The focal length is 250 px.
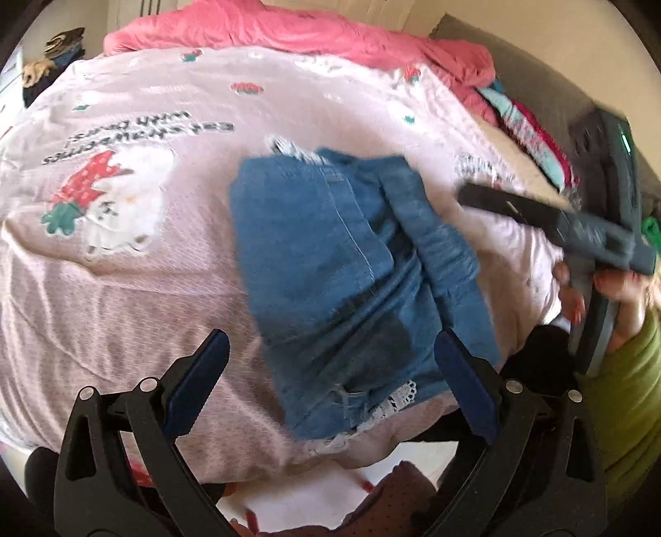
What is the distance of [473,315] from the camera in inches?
6.99

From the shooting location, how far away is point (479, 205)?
138mm

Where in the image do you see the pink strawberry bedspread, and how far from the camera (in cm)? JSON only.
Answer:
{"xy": [136, 247], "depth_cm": 14.0}

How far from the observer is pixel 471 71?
2.554 feet

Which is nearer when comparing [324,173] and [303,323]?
[303,323]

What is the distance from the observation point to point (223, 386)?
0.395 feet

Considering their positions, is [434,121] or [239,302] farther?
[434,121]

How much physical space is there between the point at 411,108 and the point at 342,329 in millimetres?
537

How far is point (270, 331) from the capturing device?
11.5cm

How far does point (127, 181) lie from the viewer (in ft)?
0.550

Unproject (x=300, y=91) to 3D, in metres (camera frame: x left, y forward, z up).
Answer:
(0.050, 0.361, 0.294)

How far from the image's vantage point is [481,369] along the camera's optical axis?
0.242 ft

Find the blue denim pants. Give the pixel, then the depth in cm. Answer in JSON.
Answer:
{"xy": [342, 264], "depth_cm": 12.2}

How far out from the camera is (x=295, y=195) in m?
0.141

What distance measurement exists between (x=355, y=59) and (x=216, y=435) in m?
0.928

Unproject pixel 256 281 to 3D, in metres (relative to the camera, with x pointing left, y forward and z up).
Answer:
(0.037, 0.126, -0.009)

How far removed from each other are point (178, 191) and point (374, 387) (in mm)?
199

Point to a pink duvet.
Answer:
(288, 32)

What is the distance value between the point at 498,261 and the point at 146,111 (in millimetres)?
474

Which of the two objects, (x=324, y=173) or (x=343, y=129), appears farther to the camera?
(x=343, y=129)
